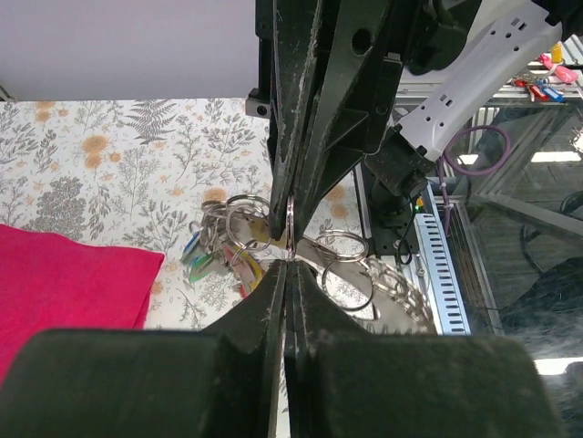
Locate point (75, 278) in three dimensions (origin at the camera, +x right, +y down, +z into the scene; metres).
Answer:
(-0.315, 0.079, 0.506)

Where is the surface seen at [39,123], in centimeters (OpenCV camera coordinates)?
(-49.4, -19.5, 68.1)

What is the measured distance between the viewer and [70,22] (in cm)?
62.6

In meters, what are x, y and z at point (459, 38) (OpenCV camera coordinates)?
(0.119, -0.133, 0.252)

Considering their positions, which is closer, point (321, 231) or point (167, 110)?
point (321, 231)

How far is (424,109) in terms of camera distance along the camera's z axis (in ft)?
1.49

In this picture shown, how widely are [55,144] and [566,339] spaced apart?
900 mm

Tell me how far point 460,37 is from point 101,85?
73.3 centimetres

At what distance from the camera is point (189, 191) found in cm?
60.7

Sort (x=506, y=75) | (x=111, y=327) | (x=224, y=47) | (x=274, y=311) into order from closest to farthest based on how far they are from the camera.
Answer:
(x=274, y=311) → (x=506, y=75) → (x=111, y=327) → (x=224, y=47)

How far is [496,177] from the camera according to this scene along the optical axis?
1052mm

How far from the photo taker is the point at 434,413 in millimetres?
29

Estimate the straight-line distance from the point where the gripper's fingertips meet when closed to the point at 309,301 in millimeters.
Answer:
53

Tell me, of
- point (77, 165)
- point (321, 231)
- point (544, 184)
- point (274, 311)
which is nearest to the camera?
point (274, 311)

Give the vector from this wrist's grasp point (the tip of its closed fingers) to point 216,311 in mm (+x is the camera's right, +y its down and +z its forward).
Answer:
(-107, 107, 356)

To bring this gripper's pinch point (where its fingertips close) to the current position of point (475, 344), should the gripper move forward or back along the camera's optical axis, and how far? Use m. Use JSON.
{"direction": "back", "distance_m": 0.116}

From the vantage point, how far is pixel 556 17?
36.8 centimetres

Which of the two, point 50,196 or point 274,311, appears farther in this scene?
point 50,196

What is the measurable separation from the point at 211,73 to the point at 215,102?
7.0 cm

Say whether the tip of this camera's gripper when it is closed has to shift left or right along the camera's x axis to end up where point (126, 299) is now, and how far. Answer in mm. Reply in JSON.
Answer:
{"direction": "left", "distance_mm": 231}

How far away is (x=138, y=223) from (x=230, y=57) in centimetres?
37.6

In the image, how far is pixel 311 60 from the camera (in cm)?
13.6

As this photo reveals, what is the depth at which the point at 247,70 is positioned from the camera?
2.391 ft

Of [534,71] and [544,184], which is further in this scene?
[544,184]

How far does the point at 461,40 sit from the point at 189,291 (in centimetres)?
44.7

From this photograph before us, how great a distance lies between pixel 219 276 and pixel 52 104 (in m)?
0.53

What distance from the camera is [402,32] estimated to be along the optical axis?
0.536 feet
